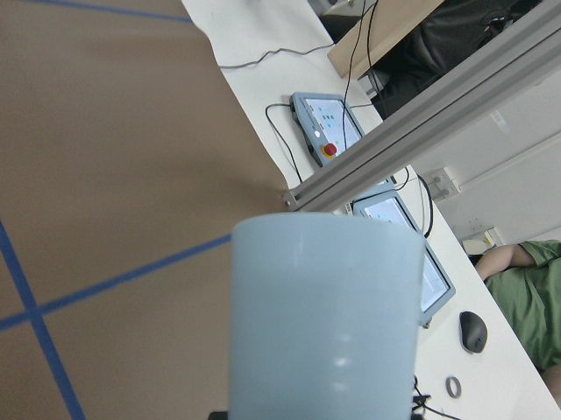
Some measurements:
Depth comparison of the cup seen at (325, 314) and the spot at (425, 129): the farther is the spot at (425, 129).
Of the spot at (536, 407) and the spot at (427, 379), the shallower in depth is the spot at (427, 379).
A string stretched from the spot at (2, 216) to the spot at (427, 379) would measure 795 mm.
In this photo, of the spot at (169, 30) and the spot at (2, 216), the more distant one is the spot at (169, 30).
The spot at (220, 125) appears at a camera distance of 638 mm.
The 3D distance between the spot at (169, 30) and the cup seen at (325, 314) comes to 682 mm.
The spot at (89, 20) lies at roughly 572 mm from the camera.
